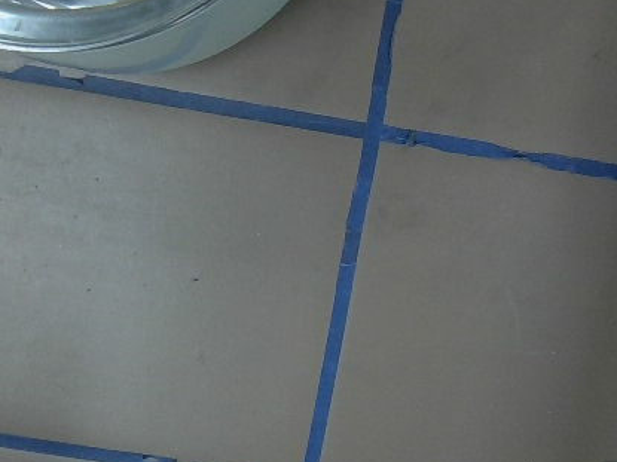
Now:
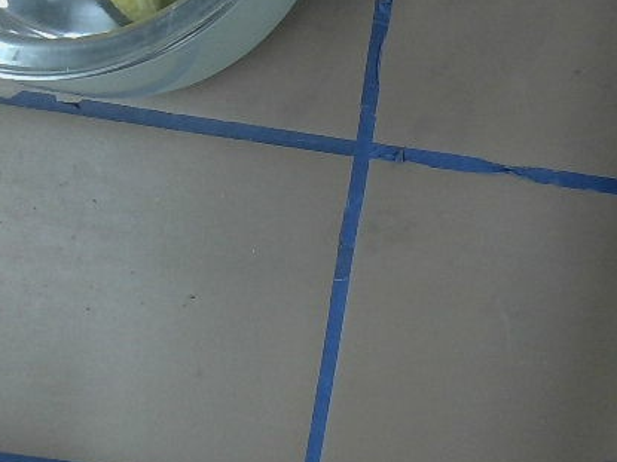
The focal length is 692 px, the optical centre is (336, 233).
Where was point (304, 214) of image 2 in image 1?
[311, 197]
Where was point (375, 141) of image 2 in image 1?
[386, 124]
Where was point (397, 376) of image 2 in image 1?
[403, 364]
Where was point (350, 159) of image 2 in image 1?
[359, 142]
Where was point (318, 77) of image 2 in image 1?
[329, 57]
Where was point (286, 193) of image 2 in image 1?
[293, 176]
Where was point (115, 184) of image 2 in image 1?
[118, 163]
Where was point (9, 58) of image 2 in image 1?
[11, 29]
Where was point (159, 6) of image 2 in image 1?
out of view
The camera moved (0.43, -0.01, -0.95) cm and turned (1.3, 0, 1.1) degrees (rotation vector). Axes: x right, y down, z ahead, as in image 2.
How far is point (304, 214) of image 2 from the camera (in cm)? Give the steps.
Match in image 1: (311, 197)
Lens distortion: small
Without the rotation = (311, 197) rotated by (-1.3, 0, -1.1) degrees = (310, 213)
Shift in x = 310 - 304 = 6 px, too small to triangulate
Estimated depth ≈ 43.3 cm
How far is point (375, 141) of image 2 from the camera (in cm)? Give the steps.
Match in image 1: (386, 124)
Lens distortion: small
Without the rotation = (386, 124) rotated by (-1.3, 0, -1.1) degrees = (384, 139)
Shift in x = 384 - 375 = 9 px, too small to triangulate
Estimated depth ≈ 42.6 cm
